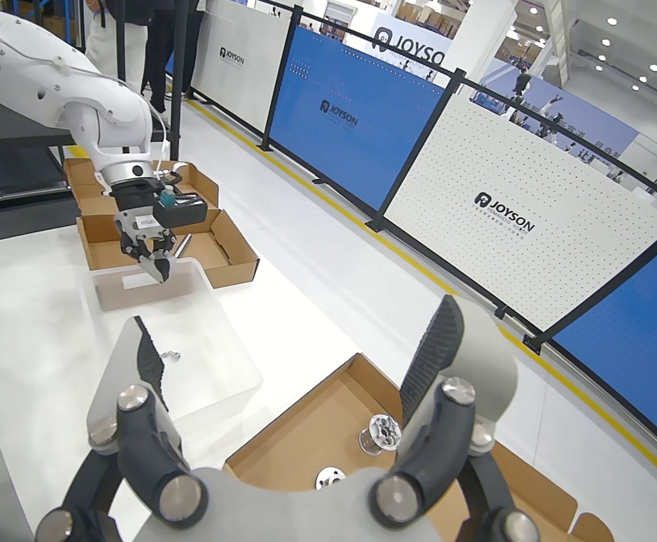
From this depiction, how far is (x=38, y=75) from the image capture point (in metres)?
0.307

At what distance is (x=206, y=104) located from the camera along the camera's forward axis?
10.310 ft

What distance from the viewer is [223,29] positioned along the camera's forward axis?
102.41 inches

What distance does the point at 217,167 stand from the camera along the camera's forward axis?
227.6 cm

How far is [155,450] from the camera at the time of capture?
0.208ft

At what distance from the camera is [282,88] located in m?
2.452

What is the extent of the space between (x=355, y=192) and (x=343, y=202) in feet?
0.676

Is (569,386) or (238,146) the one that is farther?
(238,146)

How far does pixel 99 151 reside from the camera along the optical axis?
1.220 feet

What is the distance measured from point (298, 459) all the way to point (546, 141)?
1.882 m

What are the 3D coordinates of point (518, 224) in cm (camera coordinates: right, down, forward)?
(107.6, -25.4, 174.0)

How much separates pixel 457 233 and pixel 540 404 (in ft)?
3.454

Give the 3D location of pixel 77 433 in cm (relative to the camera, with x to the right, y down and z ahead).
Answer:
(-33.8, 21.9, 34.4)

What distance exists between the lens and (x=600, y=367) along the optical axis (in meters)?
1.694

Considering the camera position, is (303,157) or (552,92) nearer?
(303,157)

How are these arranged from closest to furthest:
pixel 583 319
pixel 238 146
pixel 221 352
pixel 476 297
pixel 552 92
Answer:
pixel 221 352
pixel 583 319
pixel 476 297
pixel 238 146
pixel 552 92

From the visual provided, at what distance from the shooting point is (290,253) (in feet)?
5.794

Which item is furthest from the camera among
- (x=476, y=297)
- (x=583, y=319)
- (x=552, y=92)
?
(x=552, y=92)

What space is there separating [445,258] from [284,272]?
1111mm

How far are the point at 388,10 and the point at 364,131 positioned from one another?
294.6 centimetres

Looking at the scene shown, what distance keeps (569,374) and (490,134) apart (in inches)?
60.20

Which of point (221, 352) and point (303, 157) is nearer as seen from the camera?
point (221, 352)

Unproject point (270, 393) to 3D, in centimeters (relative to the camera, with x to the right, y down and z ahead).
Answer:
(-10.2, 21.6, 49.1)
